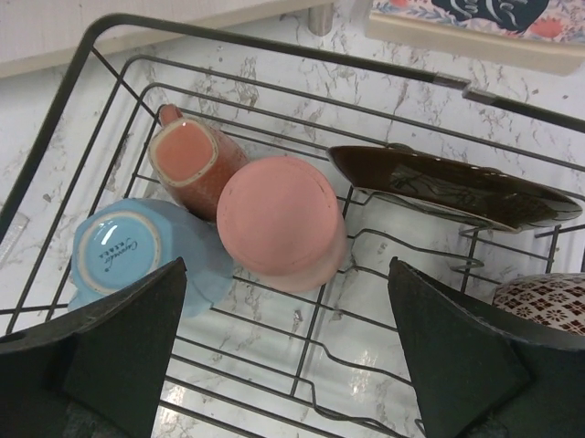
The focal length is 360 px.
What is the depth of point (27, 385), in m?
0.06
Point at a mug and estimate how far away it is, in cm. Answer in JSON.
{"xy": [138, 251], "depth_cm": 19.5}
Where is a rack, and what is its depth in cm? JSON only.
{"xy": [277, 46], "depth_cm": 23.5}
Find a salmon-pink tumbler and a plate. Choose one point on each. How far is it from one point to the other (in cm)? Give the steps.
Salmon-pink tumbler: at (279, 220), depth: about 17.4 cm
Plate: at (452, 187), depth: about 19.2 cm
Offset in the image plane: about 9.5 cm
Depth offset = 19.2 - 17.4 = 1.8 cm
Distance = sqrt(offset in the image plane^2 + depth offset^2) = sqrt(9.5^2 + 1.8^2) = 9.7 cm
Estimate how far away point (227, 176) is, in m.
0.24
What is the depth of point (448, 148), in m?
0.33
